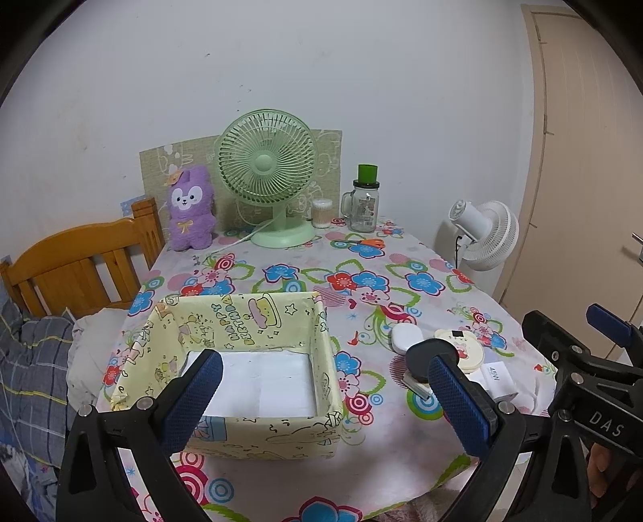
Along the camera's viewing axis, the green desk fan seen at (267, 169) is 445 millimetres out.
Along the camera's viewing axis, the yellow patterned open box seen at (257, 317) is 279 millimetres out.
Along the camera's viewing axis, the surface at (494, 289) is 1262 millimetres out.
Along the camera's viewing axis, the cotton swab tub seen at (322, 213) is 685 millimetres out.
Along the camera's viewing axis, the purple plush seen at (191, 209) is 540 millimetres out.
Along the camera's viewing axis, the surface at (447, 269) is 519 millimetres out.
